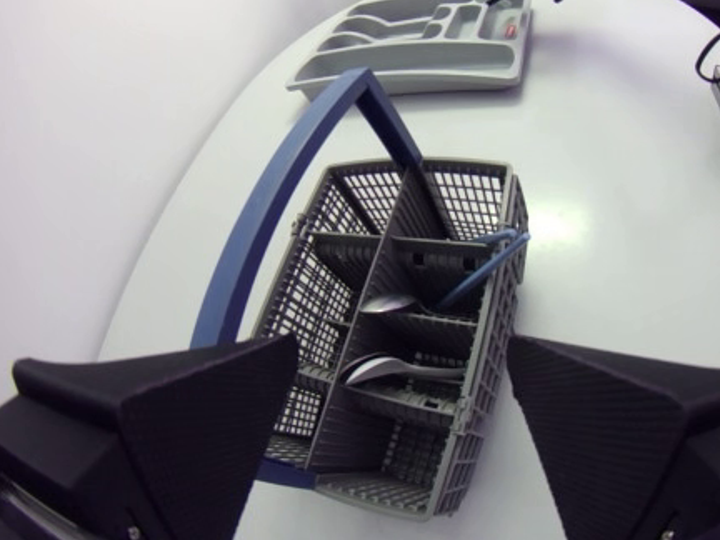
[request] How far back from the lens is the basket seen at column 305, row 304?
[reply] 29.1 cm
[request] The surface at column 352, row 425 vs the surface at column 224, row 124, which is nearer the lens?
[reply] the surface at column 352, row 425
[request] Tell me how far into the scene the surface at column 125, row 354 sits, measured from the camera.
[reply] 50.6 cm
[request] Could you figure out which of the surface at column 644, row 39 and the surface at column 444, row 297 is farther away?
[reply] the surface at column 644, row 39
